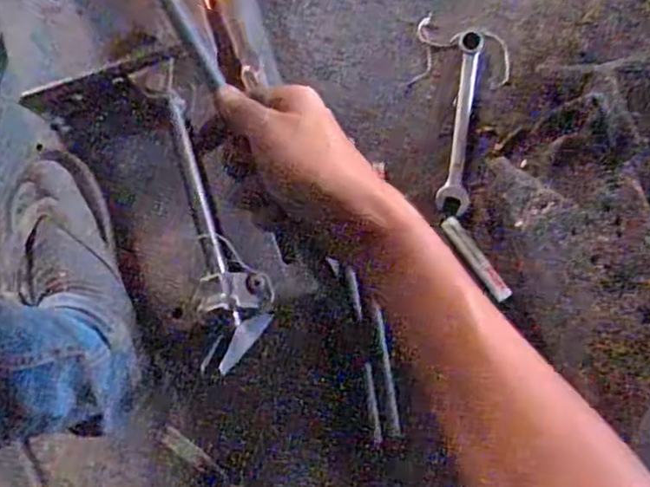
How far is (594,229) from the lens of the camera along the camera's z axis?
58.9 centimetres

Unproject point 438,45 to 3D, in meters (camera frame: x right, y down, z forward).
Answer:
(0.124, -0.216, 0.682)

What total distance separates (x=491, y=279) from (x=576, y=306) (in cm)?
8.3

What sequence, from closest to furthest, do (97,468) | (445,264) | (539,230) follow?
(445,264) → (539,230) → (97,468)

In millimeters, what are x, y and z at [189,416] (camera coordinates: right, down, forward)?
(-144, 184, 670)

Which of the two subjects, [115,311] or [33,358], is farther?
[115,311]

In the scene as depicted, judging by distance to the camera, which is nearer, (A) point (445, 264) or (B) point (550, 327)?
(A) point (445, 264)

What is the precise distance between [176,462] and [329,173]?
459 mm

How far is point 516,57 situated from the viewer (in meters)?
0.673

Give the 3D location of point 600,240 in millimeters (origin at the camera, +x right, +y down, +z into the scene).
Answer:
(258, -3, 584)

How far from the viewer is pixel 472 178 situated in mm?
644

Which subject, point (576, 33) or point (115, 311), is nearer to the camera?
point (115, 311)

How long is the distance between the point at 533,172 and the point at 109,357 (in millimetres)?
431

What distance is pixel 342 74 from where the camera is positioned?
695 mm

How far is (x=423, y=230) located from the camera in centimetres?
31.3

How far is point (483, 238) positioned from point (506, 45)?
0.719 feet

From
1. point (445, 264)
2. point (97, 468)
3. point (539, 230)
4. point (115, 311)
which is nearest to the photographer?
point (445, 264)

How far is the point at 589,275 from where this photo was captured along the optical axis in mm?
583

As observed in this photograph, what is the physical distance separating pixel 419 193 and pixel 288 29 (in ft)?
0.798

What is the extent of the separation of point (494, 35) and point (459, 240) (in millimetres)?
232

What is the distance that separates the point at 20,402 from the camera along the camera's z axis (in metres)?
0.440

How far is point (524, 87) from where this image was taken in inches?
25.85

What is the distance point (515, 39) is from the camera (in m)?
0.680
